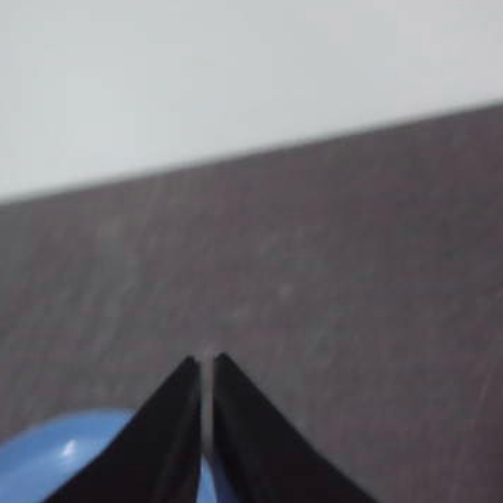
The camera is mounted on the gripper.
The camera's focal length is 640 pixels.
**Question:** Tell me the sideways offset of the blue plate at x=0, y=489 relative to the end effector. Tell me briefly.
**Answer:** Best guess: 0.134 m left.

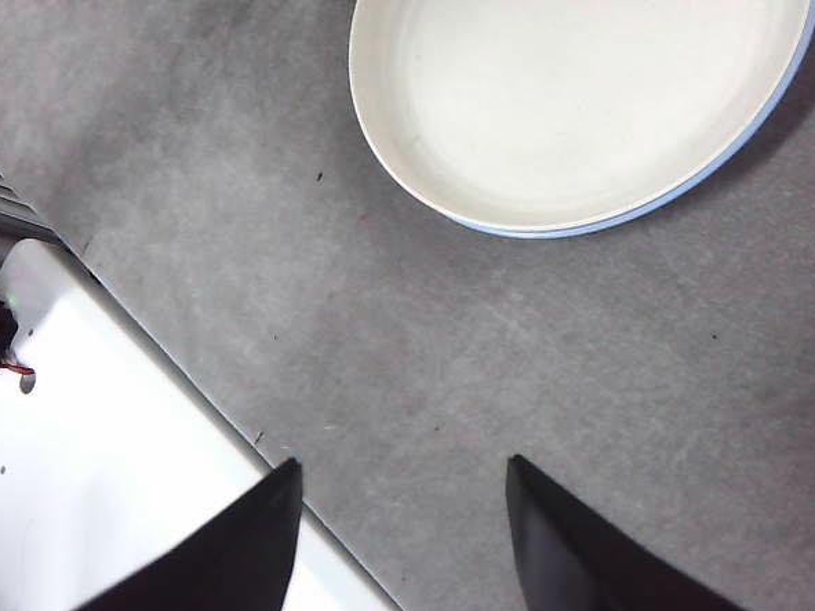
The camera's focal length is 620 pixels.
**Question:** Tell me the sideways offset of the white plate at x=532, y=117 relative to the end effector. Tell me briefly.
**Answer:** Best guess: 0.063 m right.

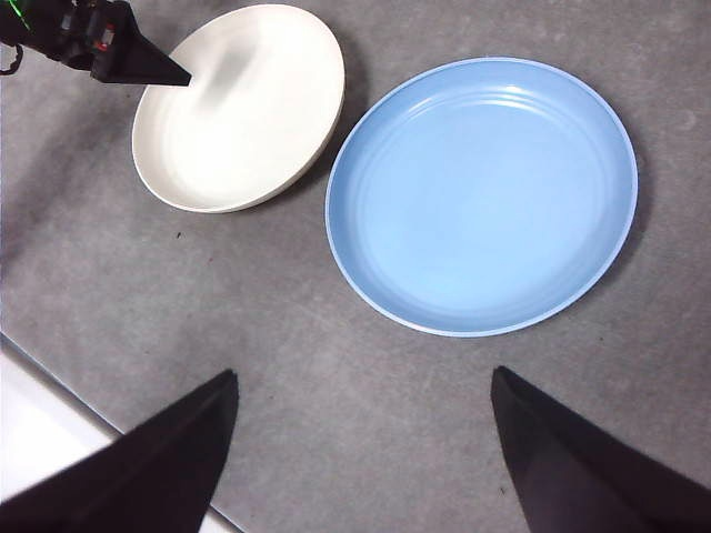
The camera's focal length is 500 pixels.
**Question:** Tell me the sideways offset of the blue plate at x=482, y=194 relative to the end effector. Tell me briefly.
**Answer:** Best guess: 0.081 m right.

